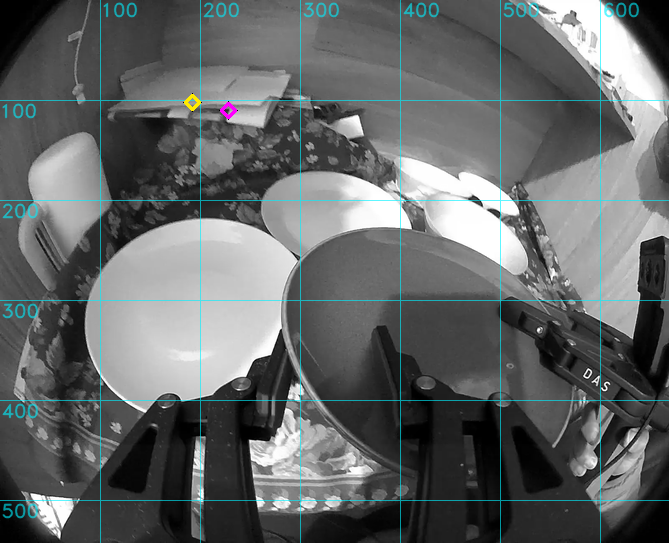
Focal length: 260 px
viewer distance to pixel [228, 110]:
8.2 in.
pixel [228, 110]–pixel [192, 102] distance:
1.7 in.
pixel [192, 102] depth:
7.6 in.
